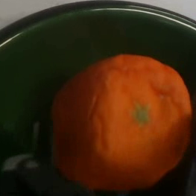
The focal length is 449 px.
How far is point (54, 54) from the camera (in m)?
0.225
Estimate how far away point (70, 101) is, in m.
0.209
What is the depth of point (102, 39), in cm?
23.4
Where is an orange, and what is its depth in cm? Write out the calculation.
Position in the image: (124, 105)
Endpoints: (121, 54), (121, 191)
Size in pixels = 191 - 54 = 137 px
Real size ≈ 6.2 cm
Distance = focal length · real size / size in pixels = 449 · 6.2 / 137 = 20.3 cm
